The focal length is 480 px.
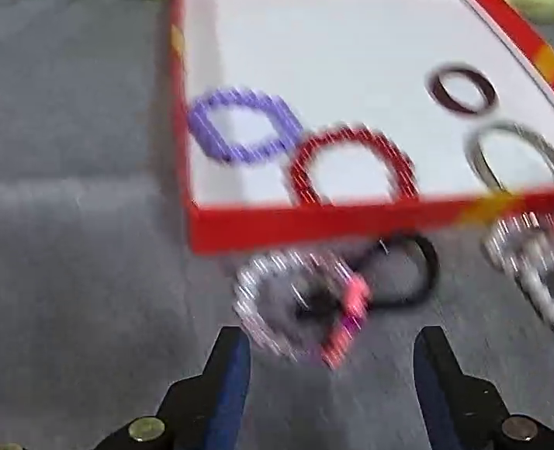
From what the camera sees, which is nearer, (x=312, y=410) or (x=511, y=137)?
(x=312, y=410)

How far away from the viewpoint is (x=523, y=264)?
20.6 cm

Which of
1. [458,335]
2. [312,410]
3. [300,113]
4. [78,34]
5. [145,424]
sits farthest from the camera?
[78,34]

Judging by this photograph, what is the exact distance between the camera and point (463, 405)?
0.082m

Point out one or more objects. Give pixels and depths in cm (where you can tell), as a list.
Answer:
- black hair tie [406, 271]
- silver bangle [519, 155]
- purple bracelet [244, 126]
- dark bangle [462, 89]
- red box [406, 221]: 20.8 cm
- red bracelet [354, 167]

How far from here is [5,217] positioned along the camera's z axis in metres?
0.201

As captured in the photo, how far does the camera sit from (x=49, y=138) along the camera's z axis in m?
0.237

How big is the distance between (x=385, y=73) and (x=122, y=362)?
0.231 metres

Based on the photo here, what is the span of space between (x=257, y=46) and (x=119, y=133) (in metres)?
0.112

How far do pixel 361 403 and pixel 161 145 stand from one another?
0.528 ft

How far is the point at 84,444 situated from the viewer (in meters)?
0.144

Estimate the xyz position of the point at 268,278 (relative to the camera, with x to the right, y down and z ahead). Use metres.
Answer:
(-0.004, 0.022, 0.197)

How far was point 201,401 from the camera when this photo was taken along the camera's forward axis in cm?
8.9

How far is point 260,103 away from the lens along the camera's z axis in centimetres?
25.2

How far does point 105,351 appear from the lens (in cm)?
16.9

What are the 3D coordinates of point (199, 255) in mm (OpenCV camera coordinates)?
(-33, 13, 202)

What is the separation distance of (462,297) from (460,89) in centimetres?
15.7

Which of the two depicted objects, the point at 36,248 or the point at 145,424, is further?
the point at 36,248
